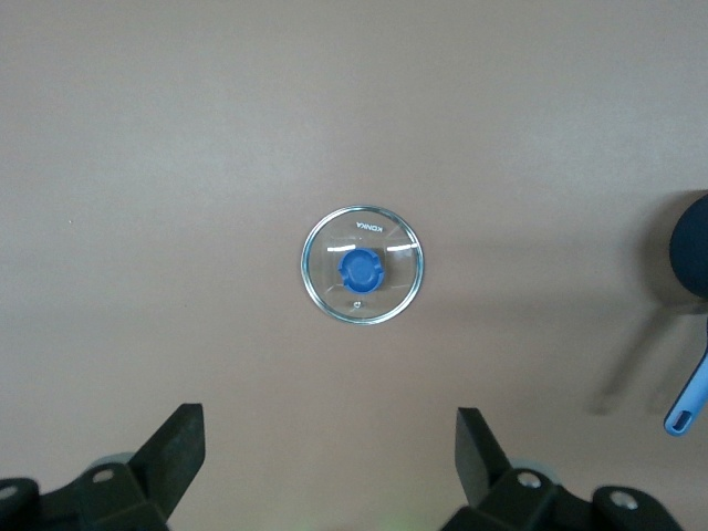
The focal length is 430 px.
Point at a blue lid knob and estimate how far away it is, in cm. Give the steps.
Pixel: (360, 268)
Edge pixels: (354, 249), (368, 292)
Size in the image = sqrt((368 - 354)**2 + (292 - 249)**2) = 45 px
True size ~ 6.0 cm
Distance from the camera = focal length * true size / size in the image = 430 * 6.0 / 45 = 57.3 cm
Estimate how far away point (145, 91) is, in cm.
58.7
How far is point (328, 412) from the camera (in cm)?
65.6
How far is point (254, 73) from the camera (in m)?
0.578
